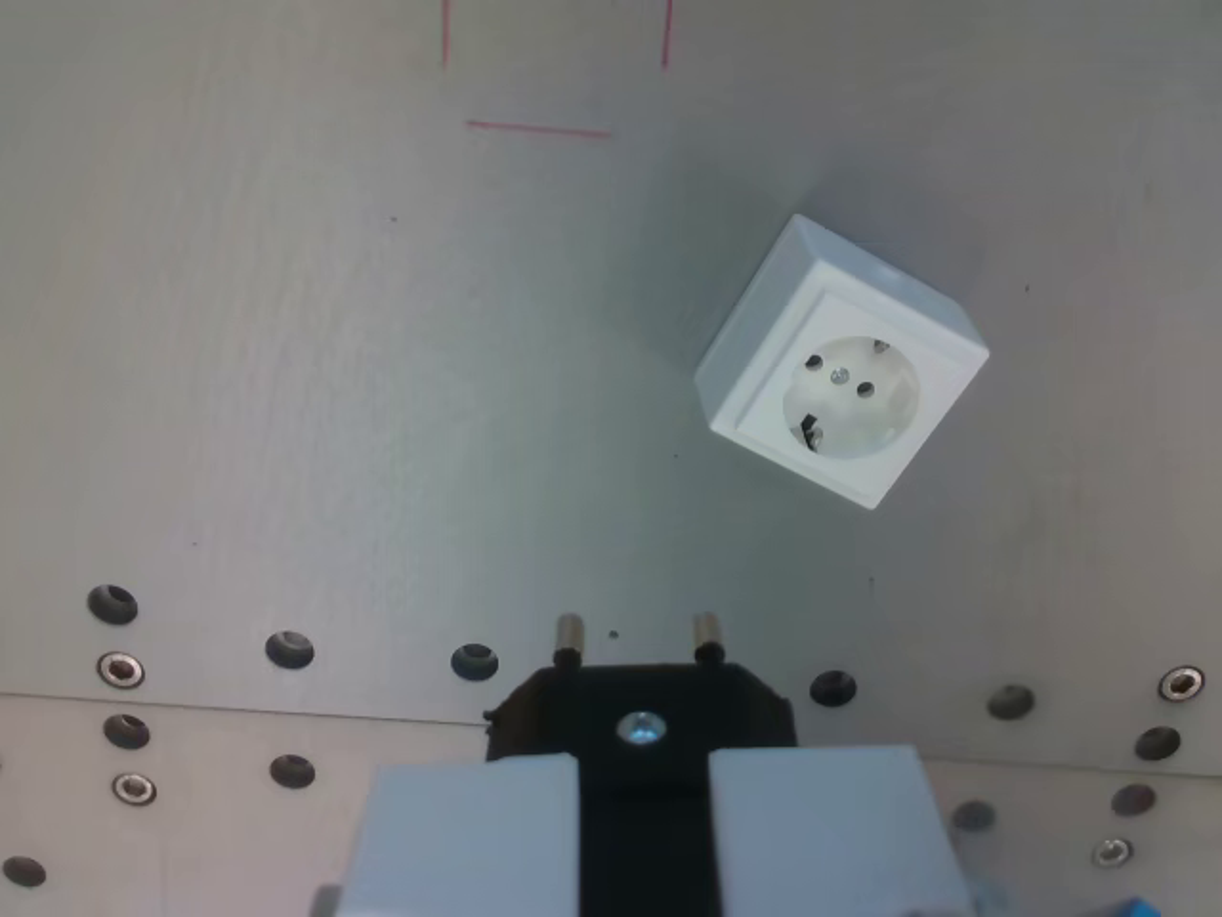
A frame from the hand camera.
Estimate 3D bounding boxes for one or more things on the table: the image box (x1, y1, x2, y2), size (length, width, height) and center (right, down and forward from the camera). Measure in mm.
white power socket: [695, 216, 989, 508]; [63, 62, 57]; [69, -34, 363] mm

